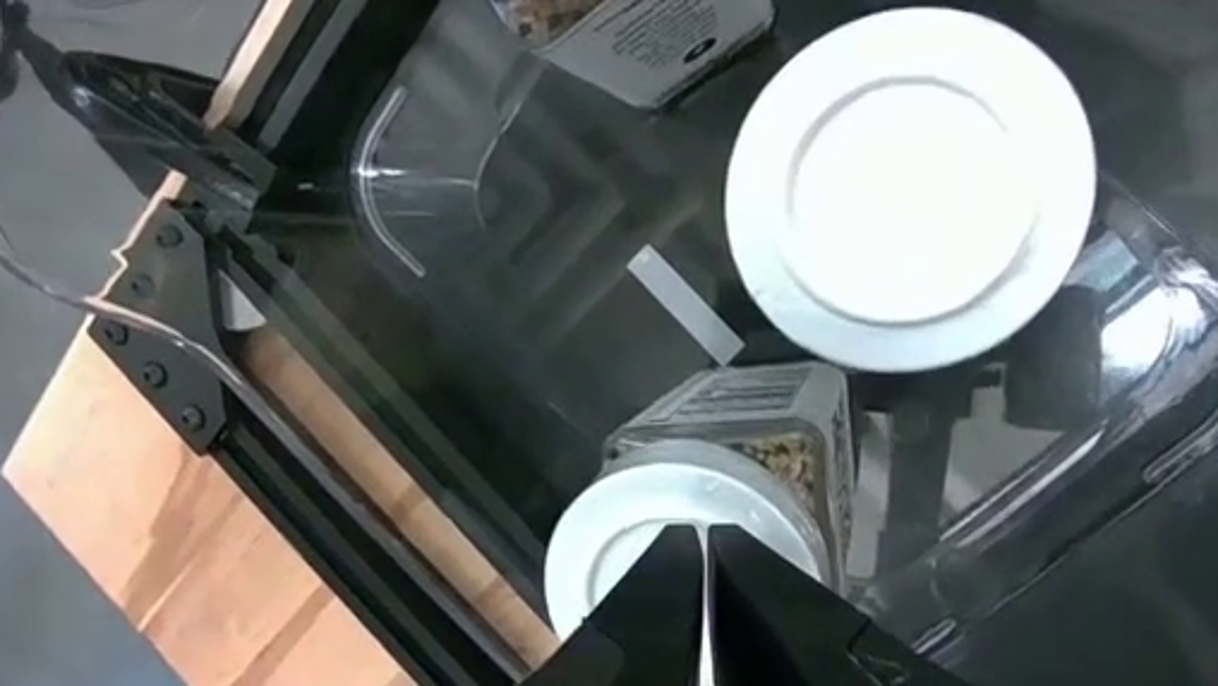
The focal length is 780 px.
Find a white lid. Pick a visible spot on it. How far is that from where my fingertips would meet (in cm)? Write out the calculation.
Where the fingertips would meet: pixel (704, 555), depth: about 11.0 cm
White lid: pixel (909, 173), depth: about 9.7 cm
Forward = object depth - fingertip depth = 9.7 - 11.0 = -1.3 cm
Right of the fingertips: about 2.5 cm
Down from the fingertips: about -5.0 cm
Total distance = sqrt(forward^2 + right^2 + down^2) = sqrt((-1.3)^2 + 2.5^2 + (-5.0)^2) = 5.7 cm
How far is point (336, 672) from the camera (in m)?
0.295
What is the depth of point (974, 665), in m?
0.220
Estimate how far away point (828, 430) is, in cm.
14.5
